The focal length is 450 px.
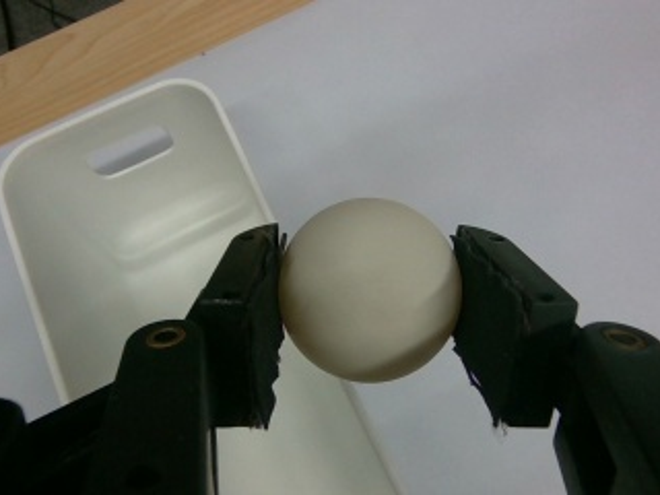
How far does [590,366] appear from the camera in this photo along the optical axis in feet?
0.215

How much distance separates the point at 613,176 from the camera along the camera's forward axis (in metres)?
0.270

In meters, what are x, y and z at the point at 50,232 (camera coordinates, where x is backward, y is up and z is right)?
(-0.206, 0.007, -0.130)

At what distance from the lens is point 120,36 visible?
0.347m

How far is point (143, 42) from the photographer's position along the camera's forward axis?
1.128 ft

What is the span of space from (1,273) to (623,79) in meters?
0.414

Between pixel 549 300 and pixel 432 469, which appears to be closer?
pixel 549 300

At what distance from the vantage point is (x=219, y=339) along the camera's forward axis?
7.5 cm

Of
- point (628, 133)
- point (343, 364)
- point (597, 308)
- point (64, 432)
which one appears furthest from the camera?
point (628, 133)

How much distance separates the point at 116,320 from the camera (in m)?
0.242

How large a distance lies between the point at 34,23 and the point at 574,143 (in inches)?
55.87

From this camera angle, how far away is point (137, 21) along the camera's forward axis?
350mm

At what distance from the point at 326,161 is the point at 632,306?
0.634 feet

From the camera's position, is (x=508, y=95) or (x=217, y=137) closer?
(x=217, y=137)

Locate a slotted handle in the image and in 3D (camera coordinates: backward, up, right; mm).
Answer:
(130,151), at (-252, 54, -113)

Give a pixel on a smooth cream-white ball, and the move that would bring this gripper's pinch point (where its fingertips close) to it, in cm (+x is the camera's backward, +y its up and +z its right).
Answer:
(370, 289), offset (2.5, -0.1, -0.1)

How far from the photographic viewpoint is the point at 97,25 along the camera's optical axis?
0.351 metres

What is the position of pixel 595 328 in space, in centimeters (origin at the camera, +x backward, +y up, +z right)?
(-7.1, -1.3, 4.2)

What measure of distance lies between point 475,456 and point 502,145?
181 millimetres
